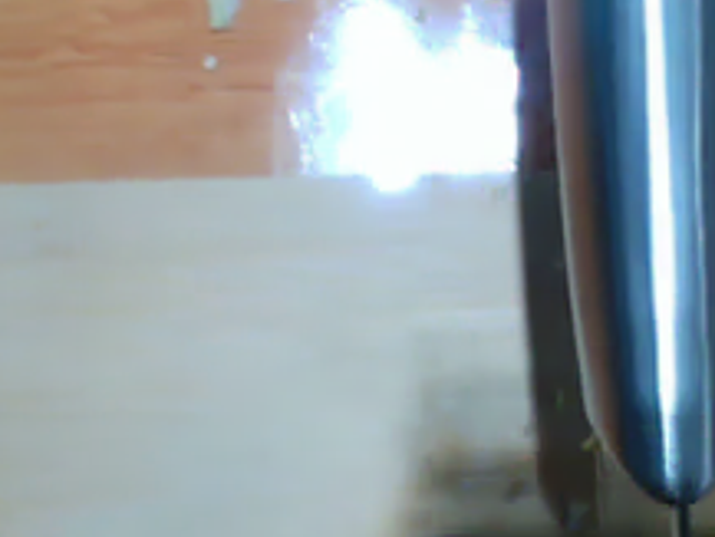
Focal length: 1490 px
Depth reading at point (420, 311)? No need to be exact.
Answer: about 34cm
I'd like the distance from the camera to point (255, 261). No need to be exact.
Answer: about 34cm
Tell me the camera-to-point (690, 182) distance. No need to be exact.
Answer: about 17cm
